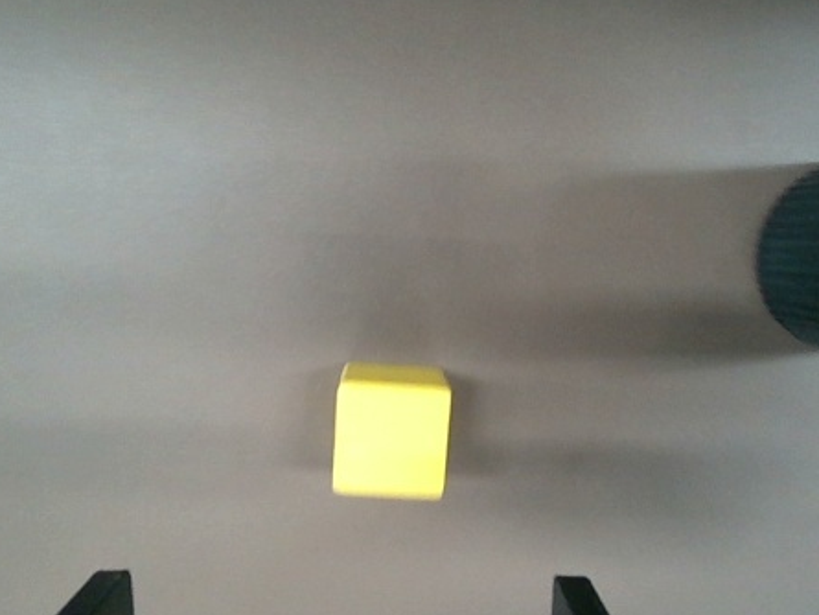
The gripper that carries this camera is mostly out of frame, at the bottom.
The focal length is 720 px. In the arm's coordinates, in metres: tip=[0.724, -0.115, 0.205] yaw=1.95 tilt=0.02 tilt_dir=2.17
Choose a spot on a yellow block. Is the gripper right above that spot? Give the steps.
Yellow block: pixel (394, 406)
Where the gripper would land: (362, 434)
Offset right in the picture ≈ 0.015 m
Offset up in the picture ≈ 0.012 m
Picture right, in the arm's axes = (cos(yaw), sin(yaw)) = (cos(1.95), sin(1.95)) = (-0.370, 0.929)
Picture up, in the arm's axes = (-sin(yaw), cos(yaw)) = (-0.929, -0.370)
Move = offset right × picture right + offset up × picture up = 0.015 × (-0.370, 0.929) + 0.012 × (-0.929, -0.370) = (-0.017, 0.009) m
Goal = tip + move = (0.724, -0.115) + (-0.017, 0.009) = (0.707, -0.106) m
Distance to move = √((-0.017)² + 0.009²) = 0.019 m
Lined up (within 0.02 m)? 0.019 < 0.02, so yes
